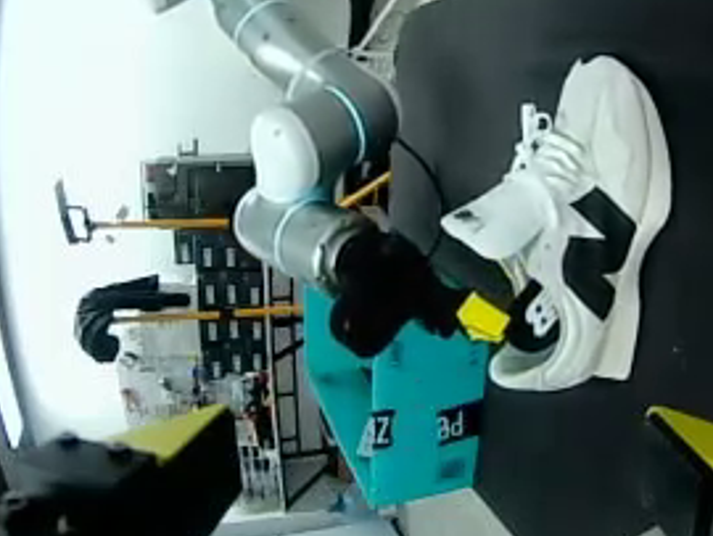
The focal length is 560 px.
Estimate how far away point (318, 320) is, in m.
1.010
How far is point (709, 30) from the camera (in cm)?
37.5
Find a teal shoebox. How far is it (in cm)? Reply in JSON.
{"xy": [405, 413], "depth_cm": 66.2}
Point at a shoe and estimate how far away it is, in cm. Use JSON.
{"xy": [582, 207], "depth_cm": 43.2}
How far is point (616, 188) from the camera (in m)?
0.421
